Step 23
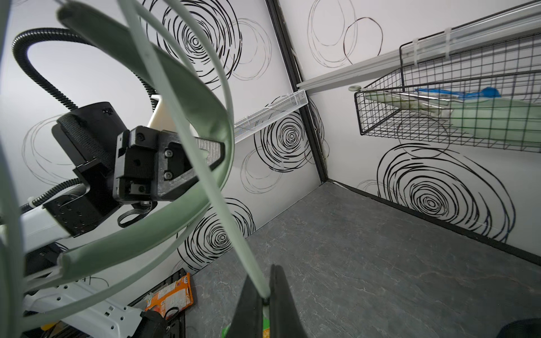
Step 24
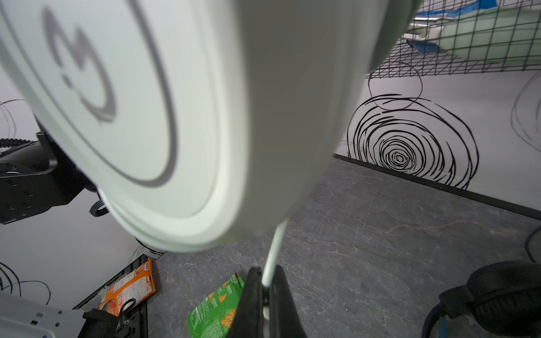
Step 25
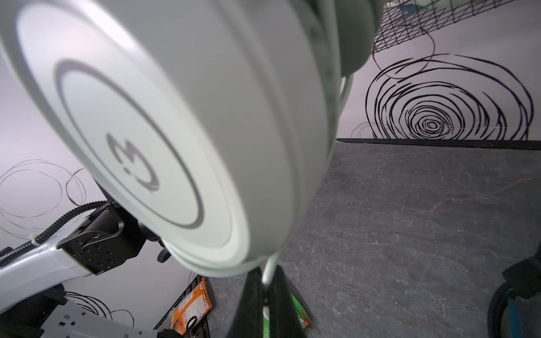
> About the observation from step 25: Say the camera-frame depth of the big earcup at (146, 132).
0.056 m
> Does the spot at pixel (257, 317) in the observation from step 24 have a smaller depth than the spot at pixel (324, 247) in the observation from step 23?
yes
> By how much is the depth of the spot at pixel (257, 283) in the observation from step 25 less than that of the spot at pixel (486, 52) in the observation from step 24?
0.106 m
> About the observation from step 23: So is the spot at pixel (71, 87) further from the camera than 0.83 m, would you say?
no
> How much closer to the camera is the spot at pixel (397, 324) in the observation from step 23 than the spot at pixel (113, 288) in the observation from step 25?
0.264 m
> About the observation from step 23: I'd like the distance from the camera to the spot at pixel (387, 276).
0.445 m
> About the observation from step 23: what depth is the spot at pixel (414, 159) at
0.540 m
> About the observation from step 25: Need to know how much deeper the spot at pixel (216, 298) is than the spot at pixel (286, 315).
0.533 m
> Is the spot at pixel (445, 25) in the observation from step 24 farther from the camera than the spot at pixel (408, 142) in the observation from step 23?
no
